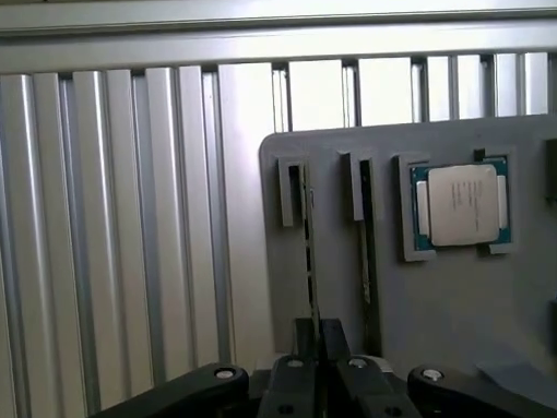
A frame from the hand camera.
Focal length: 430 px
Find the distance between the point at (x=170, y=204) and the camera. In centimeters, please. Say it as you would aloud.
Answer: Twenty-four centimetres
what is distance of the point at (x=436, y=354) to the camera
In centimeters, please. Say it as you would aloud.
Answer: Twenty-four centimetres
Estimate how far the point at (x=161, y=371) lies from the point at (x=512, y=193) in the physical scene. In centimeters, please. Say it as you would aloud.
Answer: Twenty-two centimetres
Judging from the image, how far is the point at (x=415, y=59) from the point at (x=79, y=68)? In centimeters, please. Say it as you would aloud.
Answer: Nineteen centimetres
Need depth of the point at (x=415, y=59) from the camera. In centimeters, please. Say it as you would aloud.
Answer: Twenty-five centimetres
